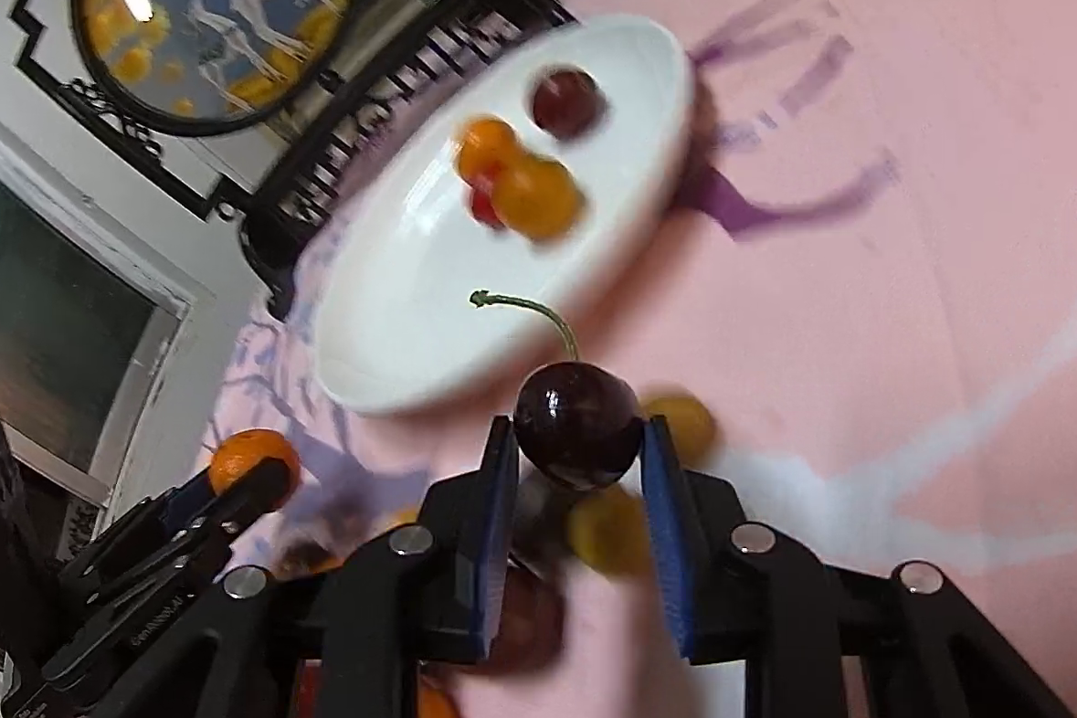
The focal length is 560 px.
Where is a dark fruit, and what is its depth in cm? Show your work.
Location: (568, 100)
Edges: (540, 77), (590, 127)
Apparent size = √((590 − 540)² + (127 − 77)²) = 71 px
Real size ≈ 3.7 cm
Distance = focal length × real size ÷ apparent size = 560 × 3.7 ÷ 71 = 29.2 cm
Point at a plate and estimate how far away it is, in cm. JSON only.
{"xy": [400, 340], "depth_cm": 29.5}
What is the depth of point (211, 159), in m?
1.24
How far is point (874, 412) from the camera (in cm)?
13.2
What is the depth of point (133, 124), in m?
0.40
